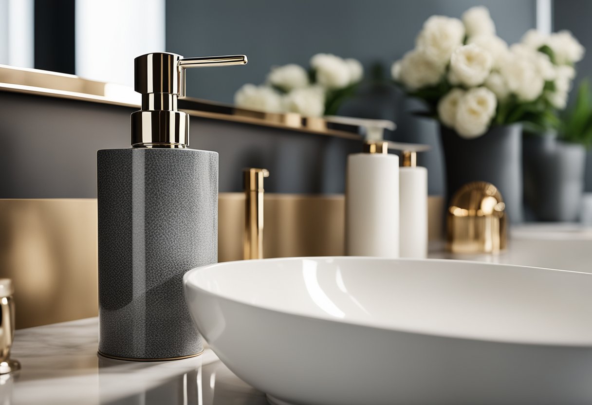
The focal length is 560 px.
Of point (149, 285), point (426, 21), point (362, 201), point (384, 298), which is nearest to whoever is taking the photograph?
point (149, 285)

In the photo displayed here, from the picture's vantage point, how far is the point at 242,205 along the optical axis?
71 cm

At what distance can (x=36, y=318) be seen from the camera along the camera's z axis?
517 millimetres

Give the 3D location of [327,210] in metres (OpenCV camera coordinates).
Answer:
(0.05, 0.01, 0.85)

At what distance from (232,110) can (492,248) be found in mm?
483

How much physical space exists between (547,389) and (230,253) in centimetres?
50

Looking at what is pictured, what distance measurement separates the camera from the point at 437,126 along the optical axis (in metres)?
1.27

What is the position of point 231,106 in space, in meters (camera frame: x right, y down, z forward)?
(-0.08, -0.13, 0.74)

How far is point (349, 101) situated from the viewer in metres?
0.99

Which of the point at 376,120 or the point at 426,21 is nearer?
the point at 376,120

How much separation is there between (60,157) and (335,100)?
510mm

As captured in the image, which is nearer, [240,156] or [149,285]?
[149,285]

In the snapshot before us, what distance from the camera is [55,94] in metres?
0.54

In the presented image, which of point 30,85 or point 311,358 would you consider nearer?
point 311,358

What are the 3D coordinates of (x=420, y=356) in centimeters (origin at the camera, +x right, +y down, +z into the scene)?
(5, 6, 23)

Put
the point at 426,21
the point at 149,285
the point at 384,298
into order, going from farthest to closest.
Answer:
the point at 426,21, the point at 384,298, the point at 149,285

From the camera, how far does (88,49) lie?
597 mm

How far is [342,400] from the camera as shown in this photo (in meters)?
0.26

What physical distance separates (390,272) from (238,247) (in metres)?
0.28

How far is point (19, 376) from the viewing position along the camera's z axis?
0.36m

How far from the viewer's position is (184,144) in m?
0.42

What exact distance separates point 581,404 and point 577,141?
1.56m

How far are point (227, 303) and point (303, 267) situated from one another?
0.19 m
